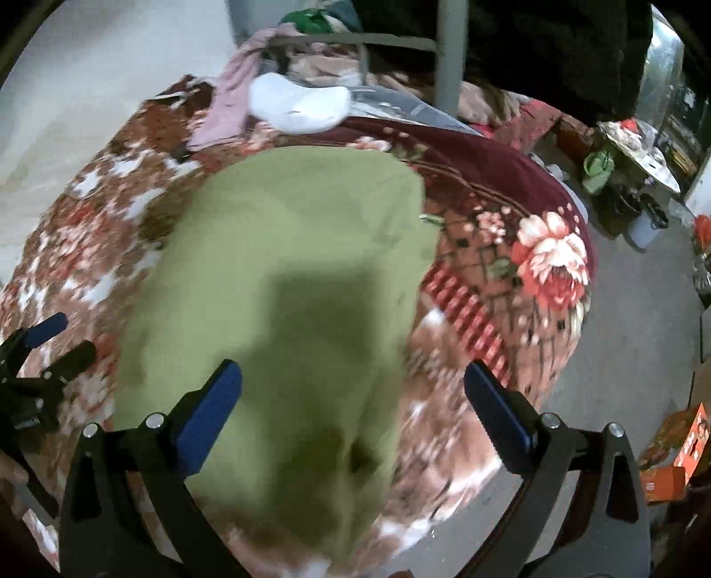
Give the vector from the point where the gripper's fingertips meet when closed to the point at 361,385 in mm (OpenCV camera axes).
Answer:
(4, 33, 55)

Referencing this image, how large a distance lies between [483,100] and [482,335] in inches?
20.84

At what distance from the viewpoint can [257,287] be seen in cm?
24.0

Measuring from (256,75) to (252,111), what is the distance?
177mm

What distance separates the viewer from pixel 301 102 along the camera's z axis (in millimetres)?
445

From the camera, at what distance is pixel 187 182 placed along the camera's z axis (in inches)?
19.87

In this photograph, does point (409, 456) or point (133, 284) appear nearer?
point (409, 456)

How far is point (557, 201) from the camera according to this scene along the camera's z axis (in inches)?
10.34

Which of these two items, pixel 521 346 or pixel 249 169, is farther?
pixel 249 169

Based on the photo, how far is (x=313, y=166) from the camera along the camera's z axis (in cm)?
26.5

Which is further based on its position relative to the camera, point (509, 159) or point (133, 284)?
point (133, 284)

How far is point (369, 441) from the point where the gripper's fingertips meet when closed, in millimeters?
79

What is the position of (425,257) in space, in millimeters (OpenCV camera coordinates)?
(70, -30, 266)

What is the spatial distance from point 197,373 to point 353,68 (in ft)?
2.16

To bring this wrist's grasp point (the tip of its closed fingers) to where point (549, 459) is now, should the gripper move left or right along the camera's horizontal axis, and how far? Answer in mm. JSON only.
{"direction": "right", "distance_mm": 50}

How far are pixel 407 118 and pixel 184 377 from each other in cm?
53.7

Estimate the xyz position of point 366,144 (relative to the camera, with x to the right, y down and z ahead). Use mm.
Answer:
(19, -240, 416)

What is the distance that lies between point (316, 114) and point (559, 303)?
0.50m

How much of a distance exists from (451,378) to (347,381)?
10.4 cm

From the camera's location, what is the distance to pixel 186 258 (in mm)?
258

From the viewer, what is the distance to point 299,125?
456mm

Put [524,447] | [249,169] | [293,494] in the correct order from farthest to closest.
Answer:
[249,169] > [293,494] > [524,447]

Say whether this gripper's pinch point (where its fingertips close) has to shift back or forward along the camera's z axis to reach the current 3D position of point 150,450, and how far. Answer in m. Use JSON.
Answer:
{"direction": "back", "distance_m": 0.079}

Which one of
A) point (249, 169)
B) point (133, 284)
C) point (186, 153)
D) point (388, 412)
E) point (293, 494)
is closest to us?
point (293, 494)

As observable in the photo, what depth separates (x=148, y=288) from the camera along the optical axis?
25.1 cm

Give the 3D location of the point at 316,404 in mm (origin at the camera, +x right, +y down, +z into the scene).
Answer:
(-27, 81, 175)

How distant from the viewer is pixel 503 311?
242 mm
